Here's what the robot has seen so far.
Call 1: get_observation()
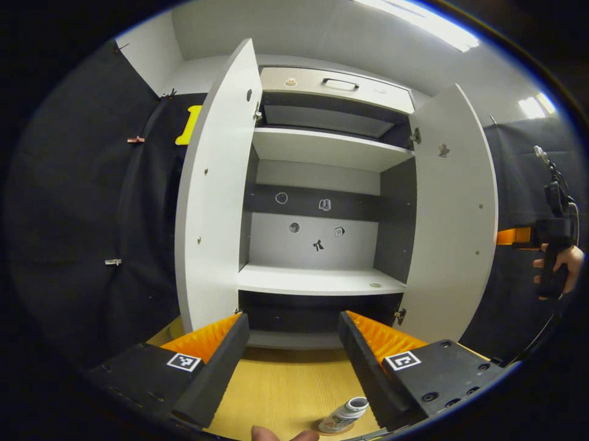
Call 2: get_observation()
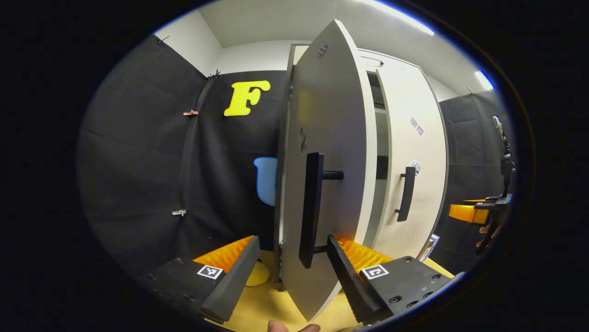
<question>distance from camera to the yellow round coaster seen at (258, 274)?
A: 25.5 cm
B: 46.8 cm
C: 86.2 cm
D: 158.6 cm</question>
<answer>B: 46.8 cm</answer>
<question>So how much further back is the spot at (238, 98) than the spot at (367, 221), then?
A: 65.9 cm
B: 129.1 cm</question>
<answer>A: 65.9 cm</answer>
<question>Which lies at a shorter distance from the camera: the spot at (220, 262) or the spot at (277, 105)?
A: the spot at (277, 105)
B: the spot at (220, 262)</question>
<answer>B: the spot at (220, 262)</answer>
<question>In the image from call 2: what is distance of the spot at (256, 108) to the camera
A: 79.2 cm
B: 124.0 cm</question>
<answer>A: 79.2 cm</answer>
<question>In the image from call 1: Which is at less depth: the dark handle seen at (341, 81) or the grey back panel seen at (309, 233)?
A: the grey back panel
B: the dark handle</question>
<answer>B: the dark handle</answer>
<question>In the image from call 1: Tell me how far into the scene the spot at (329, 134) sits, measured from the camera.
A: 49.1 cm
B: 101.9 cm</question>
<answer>A: 49.1 cm</answer>
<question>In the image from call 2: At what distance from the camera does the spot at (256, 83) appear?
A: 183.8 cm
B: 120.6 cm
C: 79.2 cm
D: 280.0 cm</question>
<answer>C: 79.2 cm</answer>
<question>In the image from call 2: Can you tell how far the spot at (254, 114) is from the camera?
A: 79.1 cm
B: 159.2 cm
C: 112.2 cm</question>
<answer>A: 79.1 cm</answer>
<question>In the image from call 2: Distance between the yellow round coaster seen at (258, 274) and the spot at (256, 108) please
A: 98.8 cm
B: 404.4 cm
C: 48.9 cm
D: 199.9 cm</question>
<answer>A: 98.8 cm</answer>
